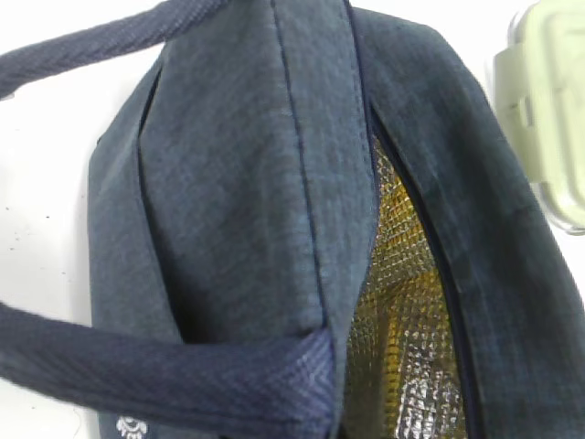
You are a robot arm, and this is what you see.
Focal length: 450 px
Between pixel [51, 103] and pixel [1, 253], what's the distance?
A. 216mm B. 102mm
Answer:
B. 102mm
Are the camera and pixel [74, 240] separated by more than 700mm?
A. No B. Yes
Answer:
A. No
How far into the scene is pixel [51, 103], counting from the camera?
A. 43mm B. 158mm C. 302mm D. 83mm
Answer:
C. 302mm
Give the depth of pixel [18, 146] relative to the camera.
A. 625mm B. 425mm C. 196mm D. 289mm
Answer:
D. 289mm
